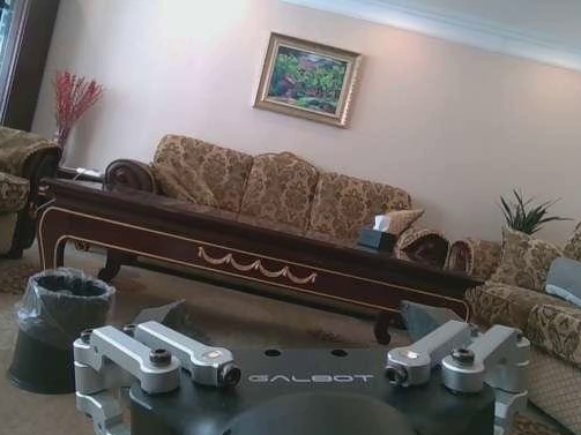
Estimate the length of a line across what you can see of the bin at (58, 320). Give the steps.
Physical size ≈ 35.3 cm
Edges: (29, 391), (80, 270)
Size in the image = sqrt((80 - 29)^2 + (391 - 270)^2) = 131 px
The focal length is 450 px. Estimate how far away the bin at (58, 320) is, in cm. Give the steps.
Depth = focal length * physical size / size in the image = 450 * 35.3 / 131 = 121.3 cm
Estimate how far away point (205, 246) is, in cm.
171.1
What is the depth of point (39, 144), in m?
2.33
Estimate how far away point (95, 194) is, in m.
1.67
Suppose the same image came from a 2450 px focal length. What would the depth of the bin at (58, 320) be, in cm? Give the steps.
Depth = focal length * physical size / size in the image = 2450 * 35.3 / 131 = 660.2 cm
